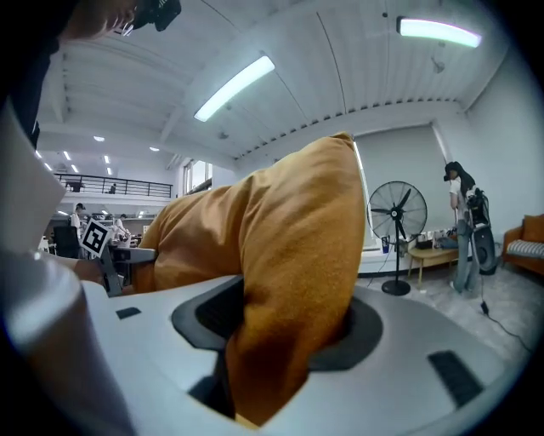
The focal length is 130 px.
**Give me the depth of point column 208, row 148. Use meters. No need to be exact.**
2.52 m.

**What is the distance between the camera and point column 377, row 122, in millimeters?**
1591 mm.

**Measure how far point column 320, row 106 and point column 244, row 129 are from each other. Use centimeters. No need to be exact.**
142 cm.

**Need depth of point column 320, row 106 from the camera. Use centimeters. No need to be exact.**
170 cm.

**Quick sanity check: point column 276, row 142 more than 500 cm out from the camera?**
No.

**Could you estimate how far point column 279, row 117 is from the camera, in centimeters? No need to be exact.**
194 cm.

